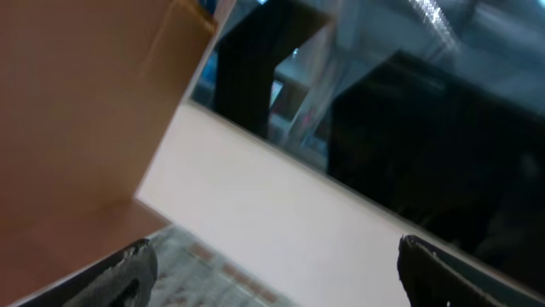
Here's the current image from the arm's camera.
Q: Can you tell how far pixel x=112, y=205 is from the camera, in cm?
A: 83.7 cm
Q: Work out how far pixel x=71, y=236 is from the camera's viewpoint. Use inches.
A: 25.4 in
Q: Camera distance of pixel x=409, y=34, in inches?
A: 29.7 in
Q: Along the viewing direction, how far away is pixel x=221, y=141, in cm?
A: 87.5 cm
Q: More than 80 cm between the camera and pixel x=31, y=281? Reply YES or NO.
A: NO
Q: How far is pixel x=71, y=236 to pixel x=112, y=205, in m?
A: 0.196 m
